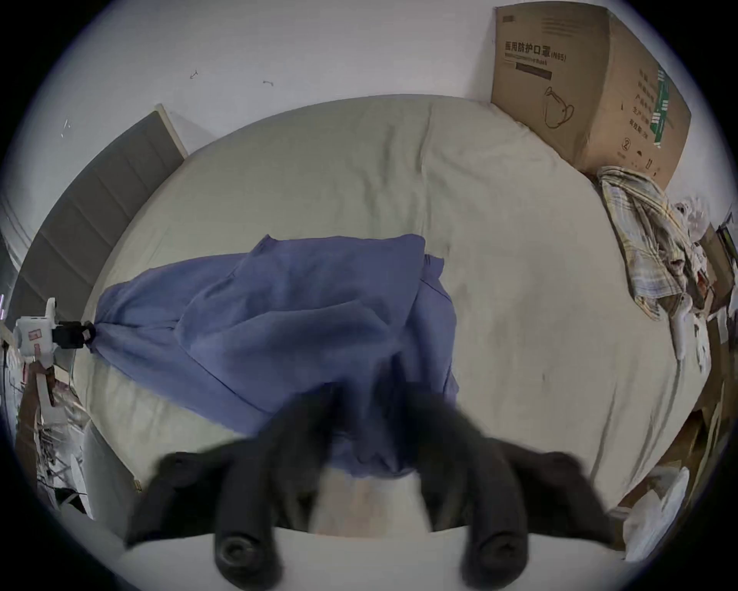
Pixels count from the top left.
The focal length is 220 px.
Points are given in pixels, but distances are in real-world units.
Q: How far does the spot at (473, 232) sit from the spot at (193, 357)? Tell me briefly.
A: Somewhere around 34.0 cm.
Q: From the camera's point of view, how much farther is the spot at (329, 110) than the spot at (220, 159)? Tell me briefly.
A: About 8.1 cm.
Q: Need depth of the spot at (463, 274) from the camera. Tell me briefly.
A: 18.9 cm, roughly.
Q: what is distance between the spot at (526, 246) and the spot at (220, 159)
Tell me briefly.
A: ~75.1 cm
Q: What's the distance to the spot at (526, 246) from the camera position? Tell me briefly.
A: The depth is 19.7 cm.
